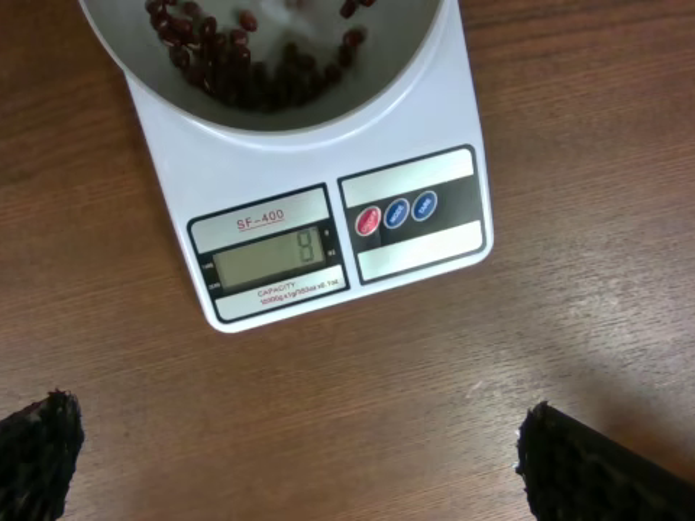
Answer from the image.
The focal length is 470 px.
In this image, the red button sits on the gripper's right.
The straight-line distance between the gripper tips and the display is 139 millimetres.
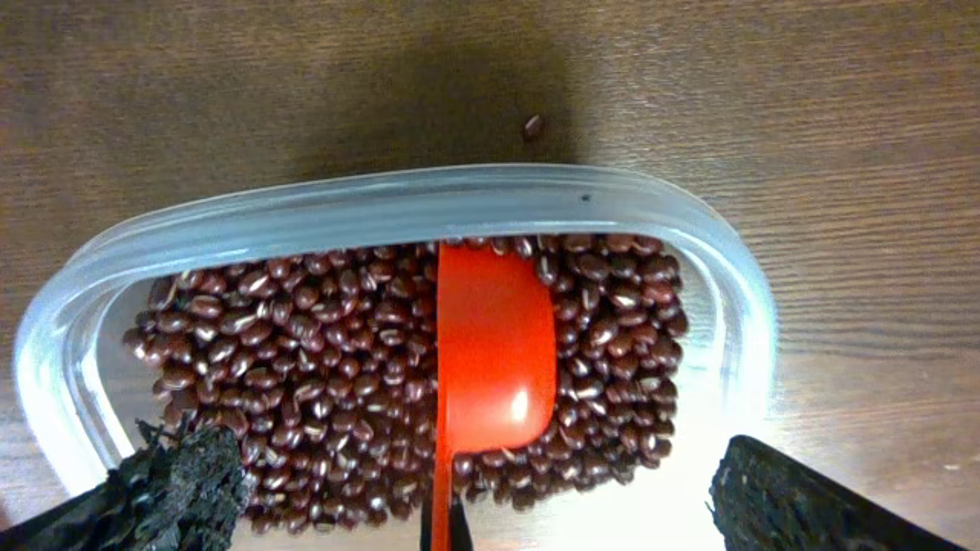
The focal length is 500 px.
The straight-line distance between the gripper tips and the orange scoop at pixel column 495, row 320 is 34 millimetres.
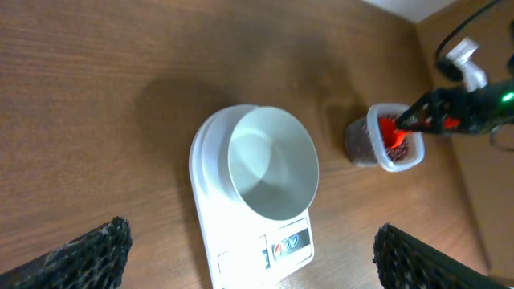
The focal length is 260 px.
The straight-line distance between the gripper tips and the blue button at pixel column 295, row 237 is 268 millimetres.
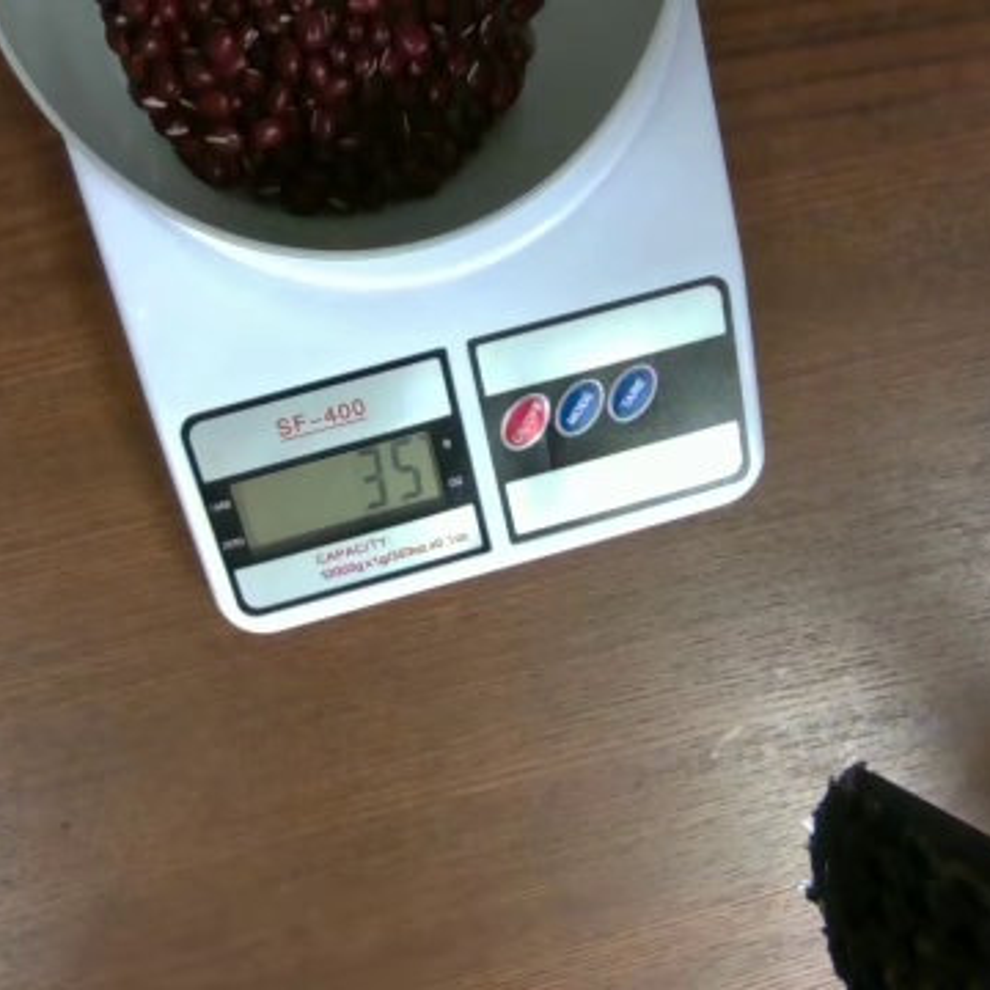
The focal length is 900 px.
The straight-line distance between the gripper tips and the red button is 149 millimetres.
